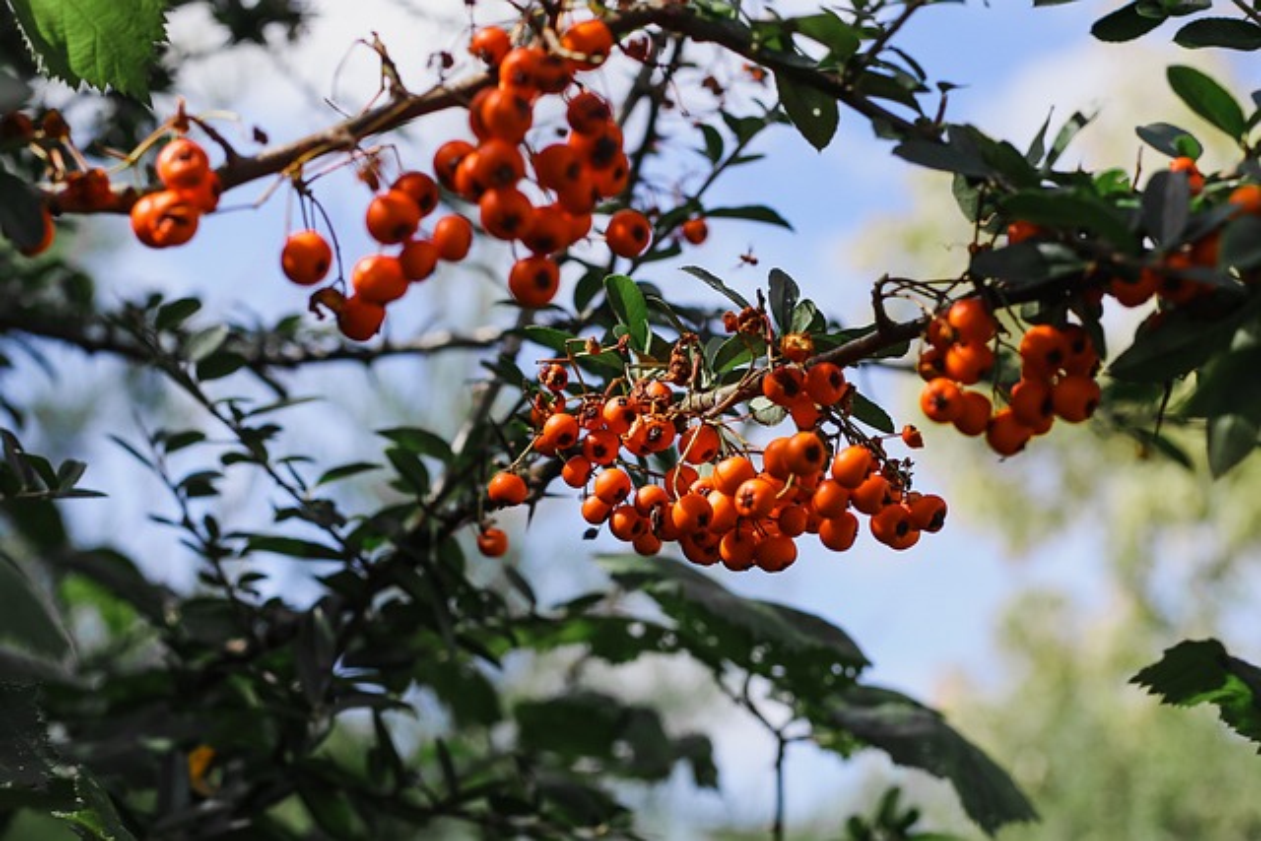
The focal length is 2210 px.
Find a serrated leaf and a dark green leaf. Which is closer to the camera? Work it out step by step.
Serrated leaf: at (808, 111), depth ≈ 39.0 cm
Dark green leaf: at (1070, 215), depth ≈ 33.7 cm
Depths: 33.7 < 39.0
Closer: dark green leaf
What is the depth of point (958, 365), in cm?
35.5
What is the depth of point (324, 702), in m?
0.51
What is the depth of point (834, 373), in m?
0.37
